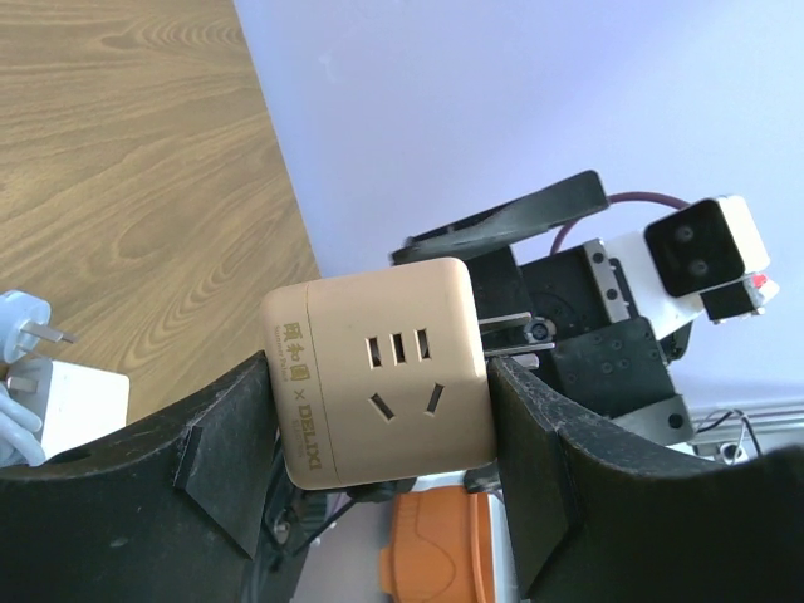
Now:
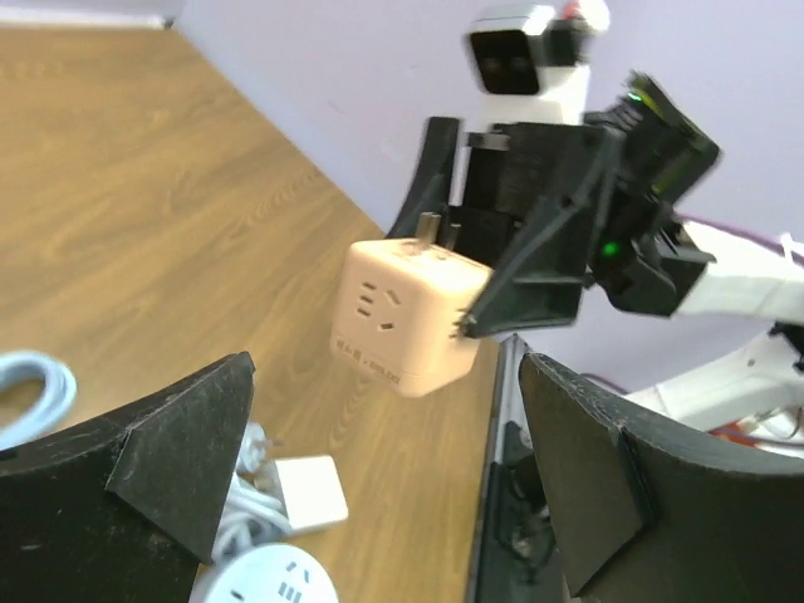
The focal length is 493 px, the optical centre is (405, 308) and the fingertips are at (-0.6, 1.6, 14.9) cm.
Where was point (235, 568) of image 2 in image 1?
out of view
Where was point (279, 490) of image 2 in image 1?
[42, 401]
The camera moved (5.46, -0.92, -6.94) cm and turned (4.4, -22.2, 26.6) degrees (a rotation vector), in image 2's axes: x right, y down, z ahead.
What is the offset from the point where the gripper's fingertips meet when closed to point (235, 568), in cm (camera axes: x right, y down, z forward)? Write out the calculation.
In image 1: out of view, so can't triangulate
Estimated depth ≈ 30.2 cm
Right of the camera ≈ -10.5 cm
Down from the camera ≈ 16.1 cm
From the fingertips = (right, down, depth) - fingertips = (-10.5, 16.1, 30.2) - (-0.6, 1.6, 14.9) = (-9.9, 14.5, 15.3) cm
Would closing now pinch that exact spot? no
